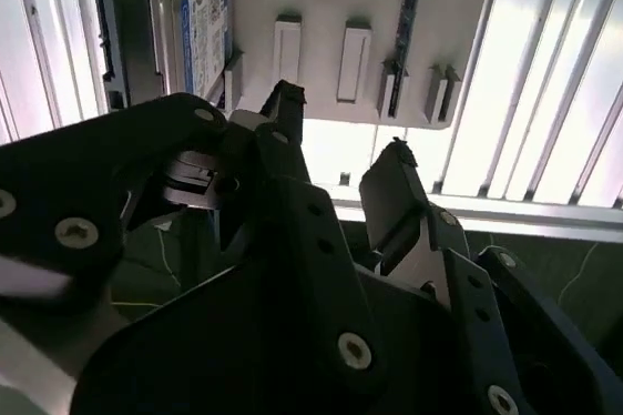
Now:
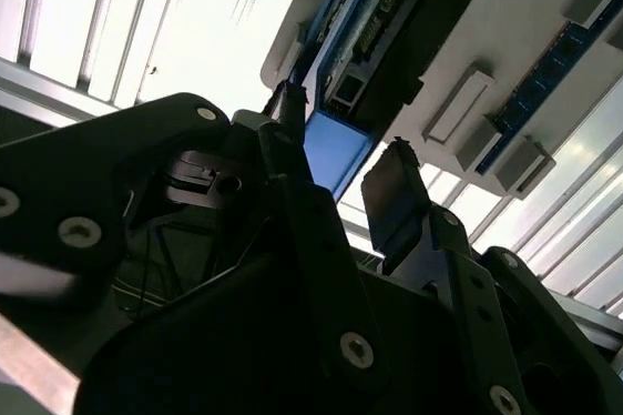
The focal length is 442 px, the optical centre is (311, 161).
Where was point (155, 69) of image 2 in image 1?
hidden
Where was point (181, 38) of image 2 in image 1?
hidden
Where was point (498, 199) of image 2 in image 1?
[444, 132]
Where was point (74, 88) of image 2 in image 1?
hidden
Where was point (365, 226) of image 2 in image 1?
[336, 197]
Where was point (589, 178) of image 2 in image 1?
[524, 82]
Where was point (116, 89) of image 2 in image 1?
hidden
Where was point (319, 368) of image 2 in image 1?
on the gripper
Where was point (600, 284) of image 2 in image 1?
[599, 181]
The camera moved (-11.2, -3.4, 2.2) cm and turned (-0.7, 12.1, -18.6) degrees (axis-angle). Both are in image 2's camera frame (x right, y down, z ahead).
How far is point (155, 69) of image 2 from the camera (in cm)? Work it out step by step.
Match in image 1: hidden, so can't triangulate
Depth by eye: about 29.5 cm
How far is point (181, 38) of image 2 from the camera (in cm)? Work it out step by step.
Match in image 1: hidden, so can't triangulate
Depth by eye: about 28.4 cm
